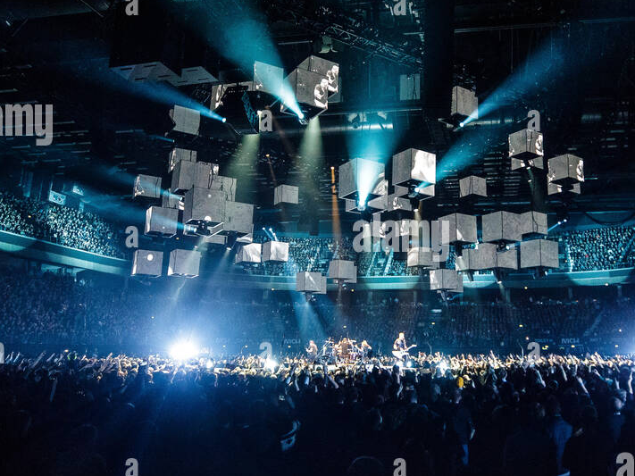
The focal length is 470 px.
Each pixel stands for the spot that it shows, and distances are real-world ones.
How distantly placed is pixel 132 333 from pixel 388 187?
892 inches

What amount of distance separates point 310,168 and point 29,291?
18.0 meters

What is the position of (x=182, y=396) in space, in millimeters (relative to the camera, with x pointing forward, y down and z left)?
(6128, 2002, 1631)

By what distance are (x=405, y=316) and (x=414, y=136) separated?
2656 centimetres

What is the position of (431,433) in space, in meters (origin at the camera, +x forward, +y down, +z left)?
(4.38, 1.94, -1.14)

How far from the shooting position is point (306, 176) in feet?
50.1

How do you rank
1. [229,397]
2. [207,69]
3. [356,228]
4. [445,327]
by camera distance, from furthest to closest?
[445,327], [356,228], [207,69], [229,397]

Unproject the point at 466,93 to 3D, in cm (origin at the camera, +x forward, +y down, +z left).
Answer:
(779, -241, -254)

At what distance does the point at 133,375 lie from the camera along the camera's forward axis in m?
10.5

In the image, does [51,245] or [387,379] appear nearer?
[387,379]

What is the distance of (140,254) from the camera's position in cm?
1561

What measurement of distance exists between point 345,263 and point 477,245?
4.74m

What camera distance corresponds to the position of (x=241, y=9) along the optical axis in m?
8.87

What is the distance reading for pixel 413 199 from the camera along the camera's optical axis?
12190 millimetres

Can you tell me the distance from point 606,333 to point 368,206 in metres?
25.9

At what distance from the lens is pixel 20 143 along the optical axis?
19470 millimetres

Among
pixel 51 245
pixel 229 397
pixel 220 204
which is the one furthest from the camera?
pixel 51 245

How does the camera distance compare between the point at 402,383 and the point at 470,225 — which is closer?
the point at 402,383

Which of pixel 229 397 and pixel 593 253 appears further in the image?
pixel 593 253

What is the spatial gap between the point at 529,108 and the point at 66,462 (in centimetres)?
1026

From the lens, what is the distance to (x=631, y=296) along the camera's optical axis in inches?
1183

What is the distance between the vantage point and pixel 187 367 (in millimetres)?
16773

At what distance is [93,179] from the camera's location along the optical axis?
27.2 meters
